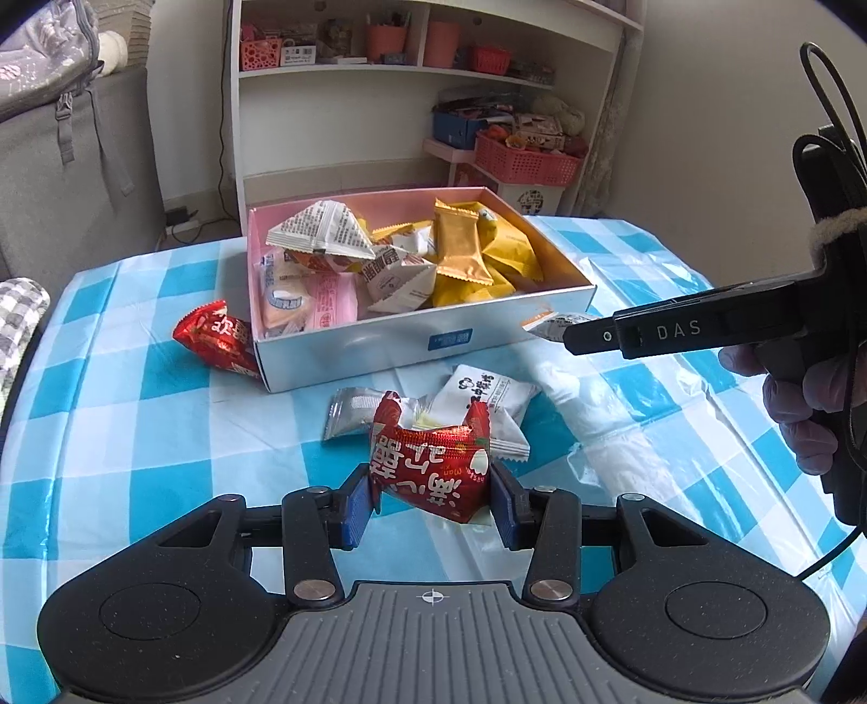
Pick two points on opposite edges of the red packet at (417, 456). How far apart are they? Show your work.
True size ≈ 4.0 cm
Edges: (370, 451), (489, 464)
Apparent size = √((489 − 370)² + (464 − 451)²) = 120 px
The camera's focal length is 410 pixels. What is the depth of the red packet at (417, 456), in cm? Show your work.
Distance = focal length × true size ÷ apparent size = 410 × 4.0 ÷ 120 = 13.7 cm
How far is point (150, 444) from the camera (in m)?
0.204
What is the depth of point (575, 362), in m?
0.301
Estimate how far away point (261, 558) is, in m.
0.176
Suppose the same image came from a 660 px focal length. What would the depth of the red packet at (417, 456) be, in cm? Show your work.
Distance = focal length × true size ÷ apparent size = 660 × 4.0 ÷ 120 = 22.0 cm
